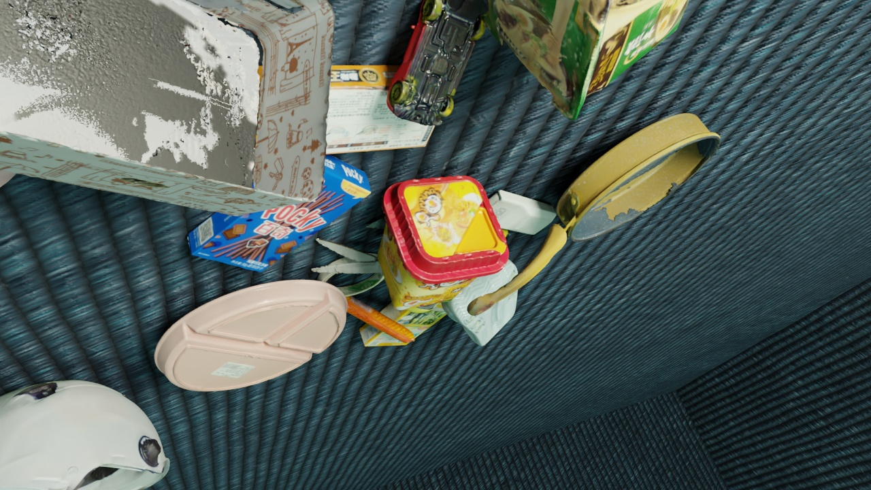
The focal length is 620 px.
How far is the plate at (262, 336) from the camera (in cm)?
74.5
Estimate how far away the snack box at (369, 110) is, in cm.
49.4
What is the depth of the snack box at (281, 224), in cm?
58.2
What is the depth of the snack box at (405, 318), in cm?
91.9
